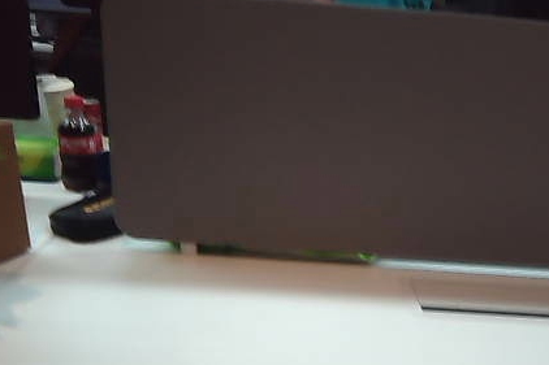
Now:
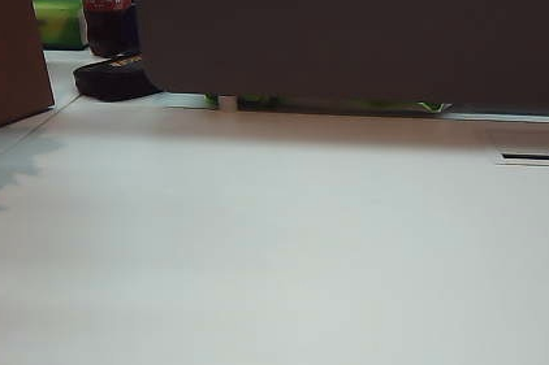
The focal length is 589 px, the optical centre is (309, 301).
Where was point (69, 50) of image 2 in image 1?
[43, 181]
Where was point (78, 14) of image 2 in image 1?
[54, 153]
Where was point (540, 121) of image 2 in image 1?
[455, 270]
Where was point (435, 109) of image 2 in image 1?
[367, 258]
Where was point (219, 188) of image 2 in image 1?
[177, 341]
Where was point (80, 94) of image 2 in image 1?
[54, 234]
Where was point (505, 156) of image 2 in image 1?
[423, 308]
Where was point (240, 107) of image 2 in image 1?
[199, 251]
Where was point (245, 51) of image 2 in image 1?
[204, 209]
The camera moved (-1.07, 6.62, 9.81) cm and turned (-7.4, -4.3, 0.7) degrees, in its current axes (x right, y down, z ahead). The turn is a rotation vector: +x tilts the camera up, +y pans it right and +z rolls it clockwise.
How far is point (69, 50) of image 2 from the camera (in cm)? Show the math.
Same point in image 1: (43, 181)
Lens distortion: small
With the camera's turn undone = (43, 181) rotated by (7.4, 4.3, -0.7) degrees = (85, 107)
Disparity in y = 107 - 50 = 57 px
Pixels from centre = 107 - 301 = -194 px
Depth = (focal length * move down - pixels from centre * move ahead) / disparity = (589 * 6.62 - (-194) * 9.81) / 57 = (3899.18 - (-1903.14)) / 57 = 5802.32 / 57 = 101.8 cm
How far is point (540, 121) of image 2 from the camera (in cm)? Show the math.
Same point in image 1: (455, 270)
Lens distortion: small
With the camera's turn undone = (455, 270) rotated by (7.4, 4.3, -0.7) degrees = (505, 189)
Disparity in y = 189 - 121 = 68 px
Pixels from centre = 189 - 301 = -112 px
Depth = (focal length * move down - pixels from centre * move ahead) / disparity = (589 * 6.62 - (-112) * 9.81) / 68 = (3899.18 - (-1098.72)) / 68 = 4997.9 / 68 = 73.5 cm
